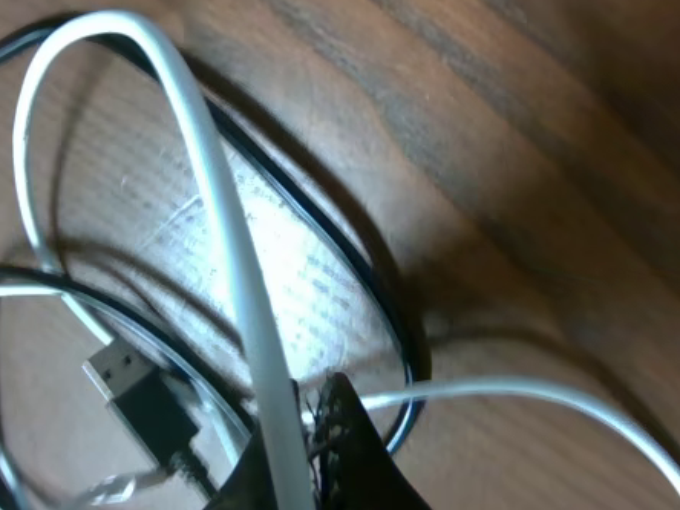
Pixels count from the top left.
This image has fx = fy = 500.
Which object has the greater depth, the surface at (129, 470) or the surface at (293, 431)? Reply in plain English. Of the surface at (129, 470) and the surface at (293, 431), the one sitting further away is the surface at (129, 470).
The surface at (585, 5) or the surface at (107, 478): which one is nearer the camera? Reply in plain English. From the camera's viewpoint, the closer of the surface at (585, 5) and the surface at (107, 478) is the surface at (585, 5).
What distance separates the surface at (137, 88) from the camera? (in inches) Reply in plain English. The surface at (137, 88) has a depth from the camera of 4.2 inches.
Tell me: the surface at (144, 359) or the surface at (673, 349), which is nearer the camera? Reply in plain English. From the camera's viewpoint, the closer of the surface at (144, 359) and the surface at (673, 349) is the surface at (673, 349).
